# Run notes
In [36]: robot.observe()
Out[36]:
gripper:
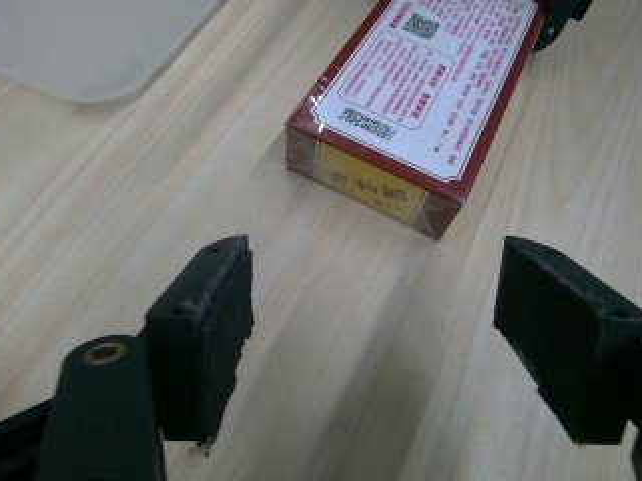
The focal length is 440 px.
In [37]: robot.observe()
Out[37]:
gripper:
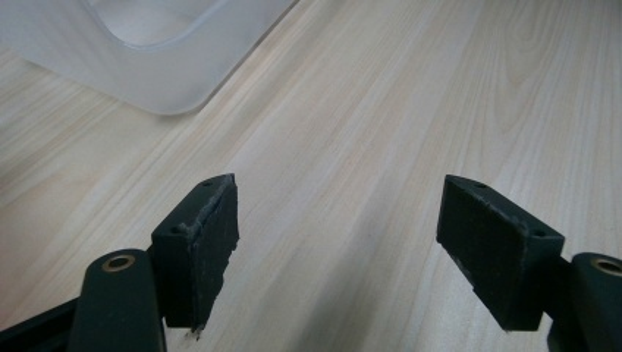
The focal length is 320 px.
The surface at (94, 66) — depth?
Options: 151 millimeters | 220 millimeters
151 millimeters
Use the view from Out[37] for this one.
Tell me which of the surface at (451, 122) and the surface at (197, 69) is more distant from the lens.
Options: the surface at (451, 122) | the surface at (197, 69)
the surface at (451, 122)
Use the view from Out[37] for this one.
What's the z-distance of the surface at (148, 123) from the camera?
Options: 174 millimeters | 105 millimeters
174 millimeters
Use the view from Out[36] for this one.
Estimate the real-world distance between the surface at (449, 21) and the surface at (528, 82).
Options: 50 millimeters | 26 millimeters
50 millimeters
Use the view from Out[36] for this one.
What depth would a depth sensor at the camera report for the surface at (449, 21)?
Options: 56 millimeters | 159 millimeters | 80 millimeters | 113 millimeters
159 millimeters
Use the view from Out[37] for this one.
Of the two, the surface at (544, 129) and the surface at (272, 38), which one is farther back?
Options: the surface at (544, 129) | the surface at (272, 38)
the surface at (272, 38)
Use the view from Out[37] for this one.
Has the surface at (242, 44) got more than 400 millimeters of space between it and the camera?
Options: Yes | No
No
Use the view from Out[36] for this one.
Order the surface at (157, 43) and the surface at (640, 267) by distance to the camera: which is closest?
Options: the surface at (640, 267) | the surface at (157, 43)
the surface at (640, 267)
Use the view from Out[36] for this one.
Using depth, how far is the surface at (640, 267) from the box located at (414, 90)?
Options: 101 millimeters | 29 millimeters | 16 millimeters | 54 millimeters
101 millimeters
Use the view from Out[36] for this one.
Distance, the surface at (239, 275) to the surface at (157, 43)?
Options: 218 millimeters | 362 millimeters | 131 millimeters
131 millimeters
